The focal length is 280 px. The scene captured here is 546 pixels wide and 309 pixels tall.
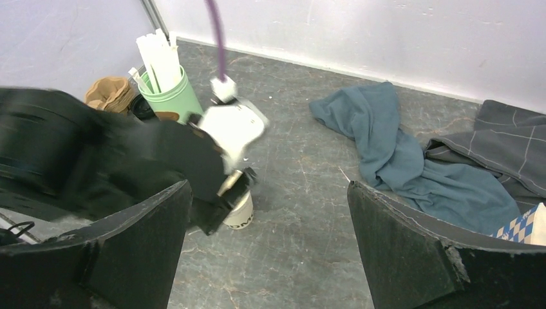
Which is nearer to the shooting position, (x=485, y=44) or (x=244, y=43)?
(x=485, y=44)

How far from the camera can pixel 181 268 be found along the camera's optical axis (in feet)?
1.709

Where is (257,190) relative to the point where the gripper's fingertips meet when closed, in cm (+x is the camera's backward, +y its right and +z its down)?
(-44.4, -2.9, 5.9)

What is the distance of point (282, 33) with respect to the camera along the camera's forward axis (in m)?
0.793

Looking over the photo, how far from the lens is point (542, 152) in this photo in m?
0.507

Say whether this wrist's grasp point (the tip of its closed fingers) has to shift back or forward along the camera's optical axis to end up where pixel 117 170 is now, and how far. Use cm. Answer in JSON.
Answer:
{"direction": "forward", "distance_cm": 3.7}

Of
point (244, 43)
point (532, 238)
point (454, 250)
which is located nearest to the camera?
point (454, 250)

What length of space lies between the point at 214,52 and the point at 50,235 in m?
0.658

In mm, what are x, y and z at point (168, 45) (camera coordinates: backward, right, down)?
(-598, -223, -238)

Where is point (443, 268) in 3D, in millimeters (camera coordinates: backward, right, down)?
(-67, 42, 28)

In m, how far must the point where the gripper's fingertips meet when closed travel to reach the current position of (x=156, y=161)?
0.077

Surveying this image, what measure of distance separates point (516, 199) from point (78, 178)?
65.8 centimetres

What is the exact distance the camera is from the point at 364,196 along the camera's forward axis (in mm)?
124

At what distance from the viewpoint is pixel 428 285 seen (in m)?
0.074

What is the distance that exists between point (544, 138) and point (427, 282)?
0.644m

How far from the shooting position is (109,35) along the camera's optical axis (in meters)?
0.850

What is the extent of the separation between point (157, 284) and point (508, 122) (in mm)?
755

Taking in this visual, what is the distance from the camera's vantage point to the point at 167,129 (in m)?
0.186

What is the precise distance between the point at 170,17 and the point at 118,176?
935mm

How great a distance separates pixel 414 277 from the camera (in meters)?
0.081

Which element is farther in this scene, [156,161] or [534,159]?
[534,159]

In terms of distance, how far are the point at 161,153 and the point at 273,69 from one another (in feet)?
2.261

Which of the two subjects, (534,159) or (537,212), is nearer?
(537,212)

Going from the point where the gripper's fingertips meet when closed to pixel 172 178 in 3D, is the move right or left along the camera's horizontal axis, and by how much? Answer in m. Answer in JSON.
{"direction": "left", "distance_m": 0.066}

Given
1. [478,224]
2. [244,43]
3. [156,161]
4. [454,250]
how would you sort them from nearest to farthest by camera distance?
[454,250], [156,161], [478,224], [244,43]

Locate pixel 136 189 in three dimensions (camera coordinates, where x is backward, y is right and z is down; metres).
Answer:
(-0.199, -0.097, 0.025)

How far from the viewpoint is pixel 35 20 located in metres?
0.680
